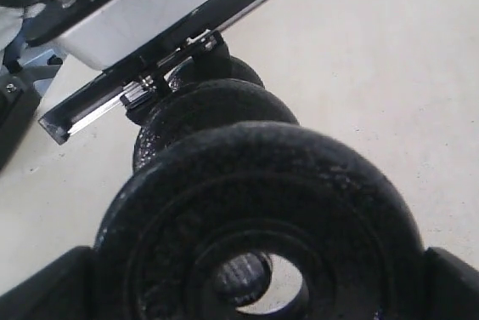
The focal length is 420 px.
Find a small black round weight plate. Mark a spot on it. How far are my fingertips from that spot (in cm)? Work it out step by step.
Where the fingertips would meet: at (260, 274), depth ≈ 12.0 cm
Small black round weight plate: at (277, 189), depth ≈ 9.0 cm
Ahead = object depth − fingertip depth = 9.0 − 12.0 = -3.0 cm
Right of the fingertips ≈ 0.4 cm
Down from the fingertips ≈ -2.6 cm
Straight-line distance = √(ahead² + right² + down²) = √((-3.0)² + 0.4² + (-2.6)²) = 4.0 cm
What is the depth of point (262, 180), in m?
0.089
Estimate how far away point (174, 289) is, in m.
0.094
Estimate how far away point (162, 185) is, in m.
0.089
